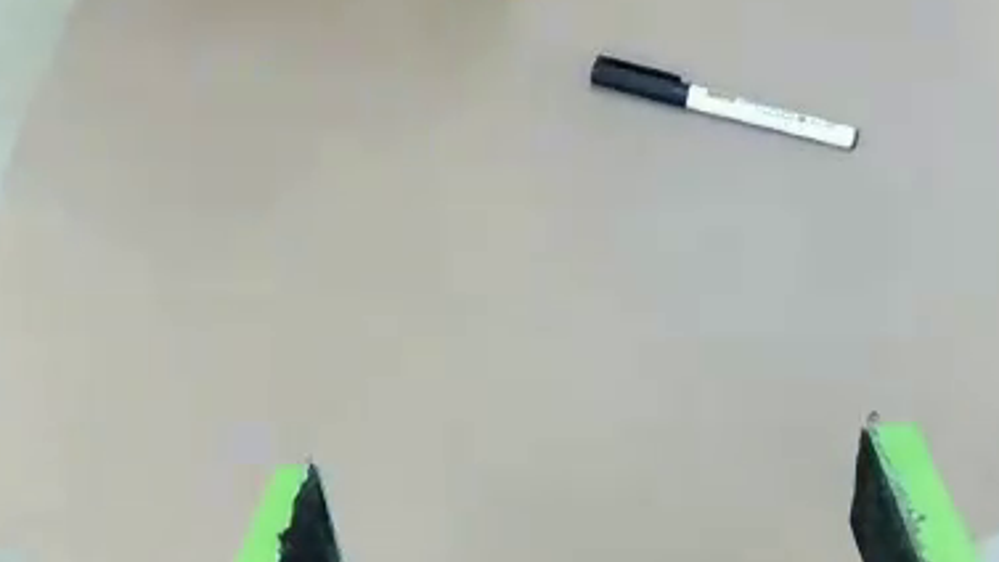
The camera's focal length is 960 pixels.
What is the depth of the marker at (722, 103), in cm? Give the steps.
Real span ≈ 13.9 cm
Edge pixels: (591, 68), (857, 140)
Apparent span = √((857 − 591)² + (140 − 68)²) = 276 px
Depth = focal length × real span ÷ apparent span = 960 × 13.9 ÷ 276 = 48.3 cm
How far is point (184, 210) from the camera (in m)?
0.508
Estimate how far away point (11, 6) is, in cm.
162.5
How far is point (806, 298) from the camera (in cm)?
45.1
